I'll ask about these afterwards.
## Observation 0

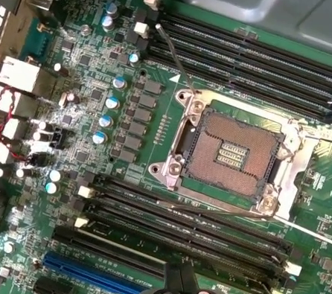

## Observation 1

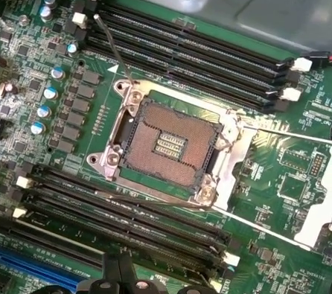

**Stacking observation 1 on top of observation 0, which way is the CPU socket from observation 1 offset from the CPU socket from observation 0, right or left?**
left

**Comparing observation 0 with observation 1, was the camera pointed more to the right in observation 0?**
no

